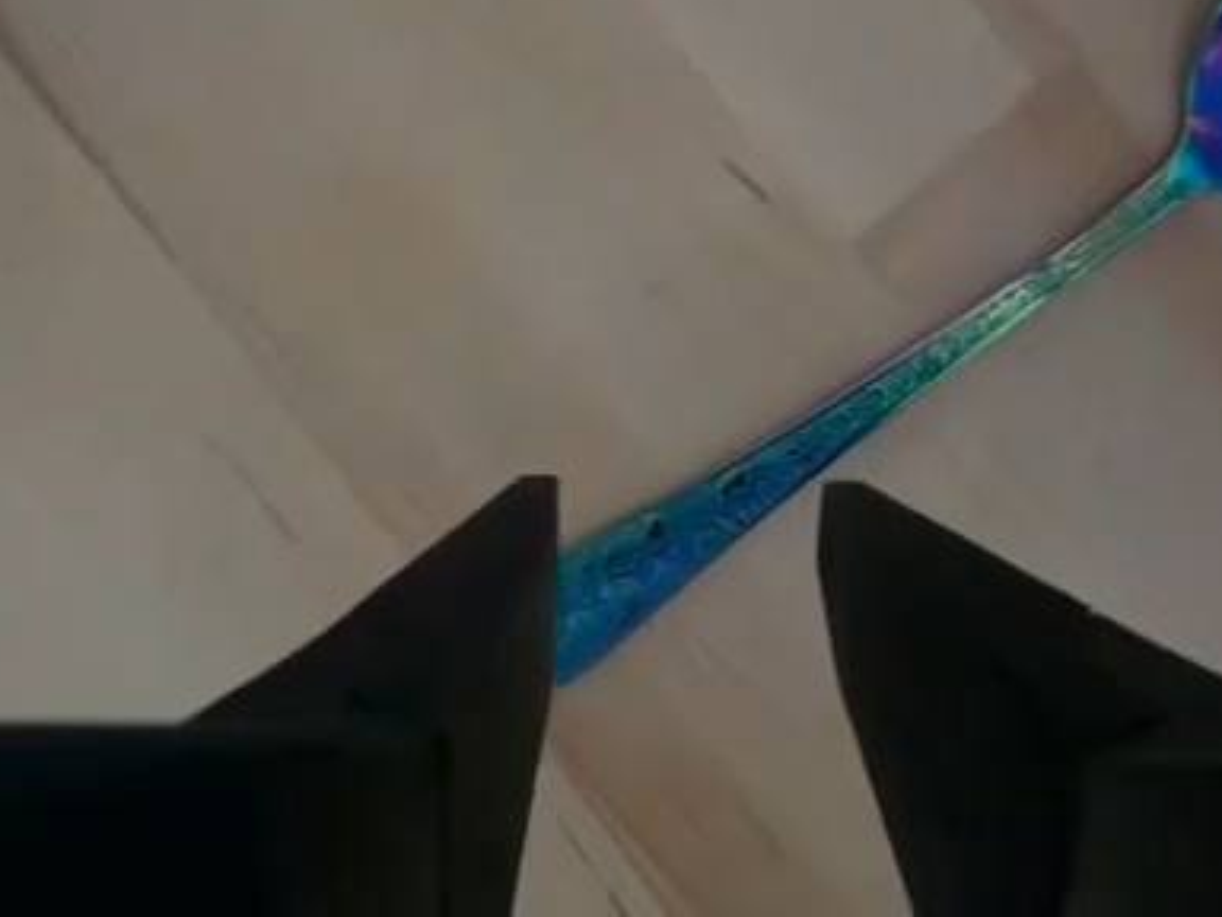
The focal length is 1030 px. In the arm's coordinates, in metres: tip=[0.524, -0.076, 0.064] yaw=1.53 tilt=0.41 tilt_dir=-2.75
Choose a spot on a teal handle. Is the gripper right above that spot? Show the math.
Teal handle: pixel (625, 568)
Going straight down, the gripper lands at: (746, 477)
Offset right in the image ≈ -0.020 m
Offset up in the image ≈ -0.016 m
Image right, in the arm's axes = (cos(yaw), sin(yaw)) = (cos(1.53), sin(1.53)) = (0.041, 0.999)
Image up, in the arm's axes = (-sin(yaw), cos(yaw)) = (-0.999, 0.041)
Move = offset right × image right + offset up × image up = -0.020 × (0.041, 0.999) + (-0.016) × (-0.999, 0.041) = (0.015, -0.021) m
New position = tip + move = (0.524, -0.076) + (0.015, -0.021) = (0.539, -0.097) m
Distance to move = √(0.015² + (-0.021)²) = 0.026 m
Lined up (within 0.02 m)? 0.026 ≥ 0.02, so no
